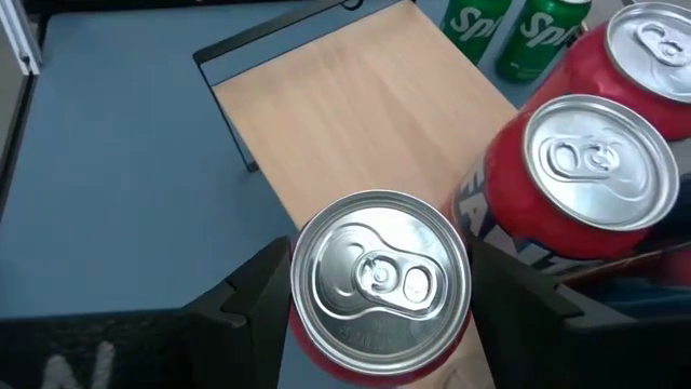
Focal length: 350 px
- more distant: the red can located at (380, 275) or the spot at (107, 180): The spot at (107, 180).
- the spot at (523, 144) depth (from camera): 11 cm.
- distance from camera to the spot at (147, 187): 37 cm.
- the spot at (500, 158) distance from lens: 12 cm.
